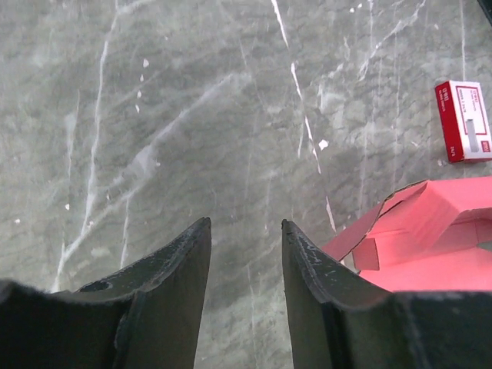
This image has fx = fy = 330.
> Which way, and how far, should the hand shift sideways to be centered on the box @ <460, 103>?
right: 172 mm
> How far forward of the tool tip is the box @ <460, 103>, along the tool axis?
approx. 148 mm
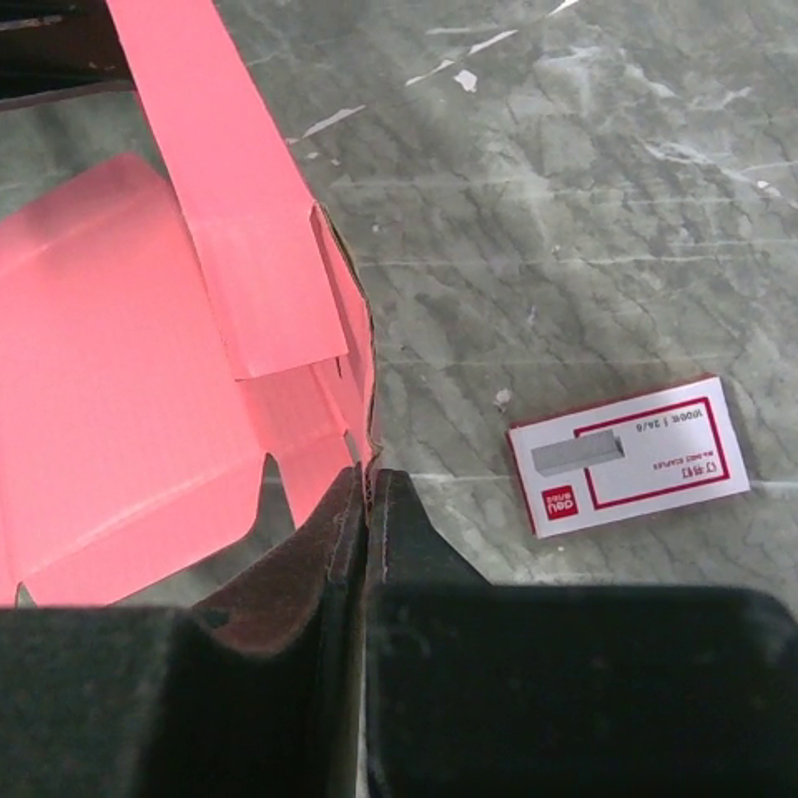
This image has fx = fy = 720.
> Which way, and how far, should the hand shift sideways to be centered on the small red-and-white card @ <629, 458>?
right: 77 mm
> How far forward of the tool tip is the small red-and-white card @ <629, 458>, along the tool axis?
approx. 51 mm
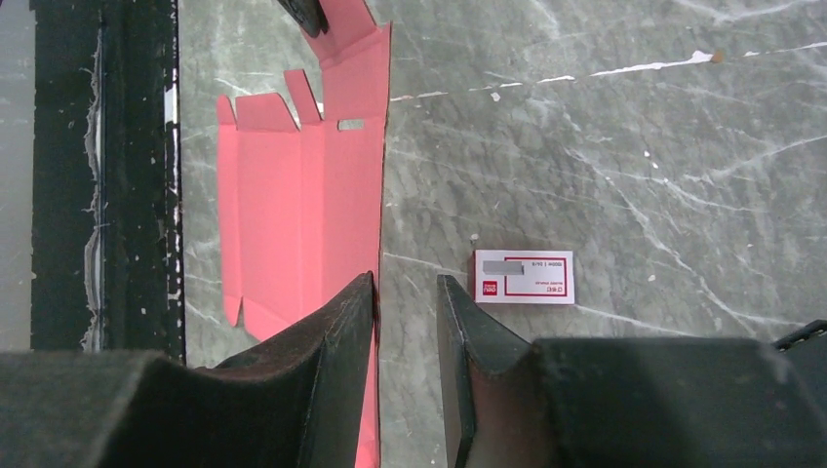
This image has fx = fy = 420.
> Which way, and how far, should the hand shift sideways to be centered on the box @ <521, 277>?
right: 75 mm
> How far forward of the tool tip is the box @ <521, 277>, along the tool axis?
approx. 84 mm
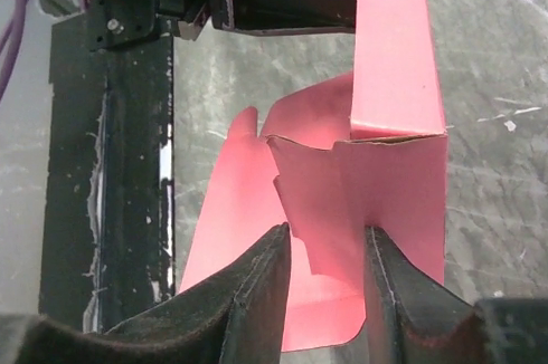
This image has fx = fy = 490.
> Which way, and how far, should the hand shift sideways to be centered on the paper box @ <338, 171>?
right: 4 mm
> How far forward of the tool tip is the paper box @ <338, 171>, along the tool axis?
approx. 10 mm
